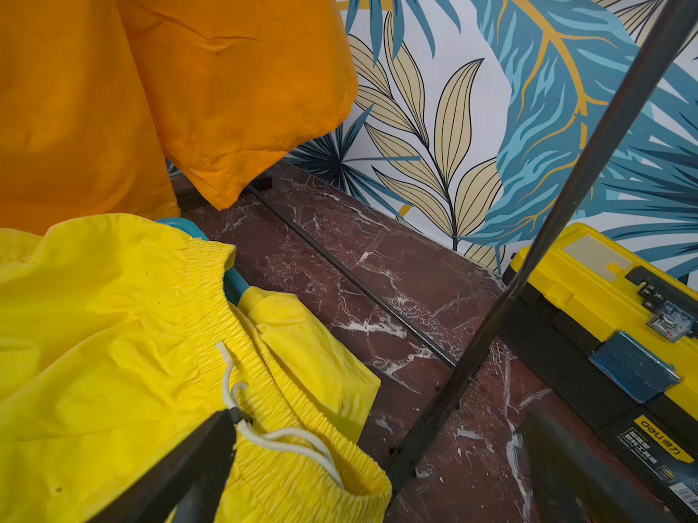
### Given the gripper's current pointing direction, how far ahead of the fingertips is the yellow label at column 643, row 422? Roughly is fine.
18 cm

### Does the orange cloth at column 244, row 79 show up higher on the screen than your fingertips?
yes

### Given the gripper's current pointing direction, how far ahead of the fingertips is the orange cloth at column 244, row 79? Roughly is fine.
33 cm

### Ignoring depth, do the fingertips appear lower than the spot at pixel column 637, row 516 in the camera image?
no

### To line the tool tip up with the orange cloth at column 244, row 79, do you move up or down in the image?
up

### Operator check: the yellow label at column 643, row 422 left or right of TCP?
right

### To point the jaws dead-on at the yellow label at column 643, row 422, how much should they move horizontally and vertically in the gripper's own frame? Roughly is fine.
right 32 cm, down 24 cm

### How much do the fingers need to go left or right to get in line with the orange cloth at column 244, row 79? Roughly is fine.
left 16 cm

